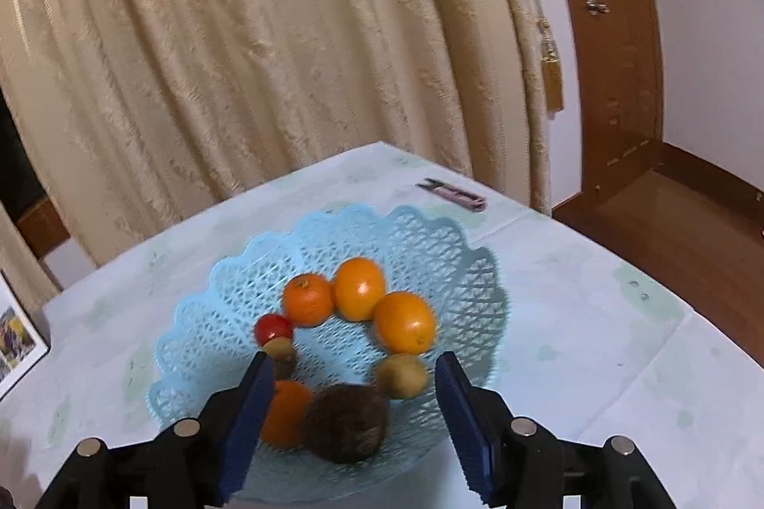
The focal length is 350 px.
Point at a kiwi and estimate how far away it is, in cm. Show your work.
Position in the image: (401, 375)
Opposite edges: (401, 353), (401, 399)
Span in the image = 399 − 353 = 46 px
True span ≈ 2.4 cm
Depth = focal length × true span ÷ span in the image = 350 × 2.4 ÷ 46 = 18.3 cm
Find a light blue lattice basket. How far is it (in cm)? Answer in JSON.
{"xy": [205, 355], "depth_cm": 22.3}
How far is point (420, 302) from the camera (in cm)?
19.9
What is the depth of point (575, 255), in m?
0.23
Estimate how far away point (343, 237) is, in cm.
27.1
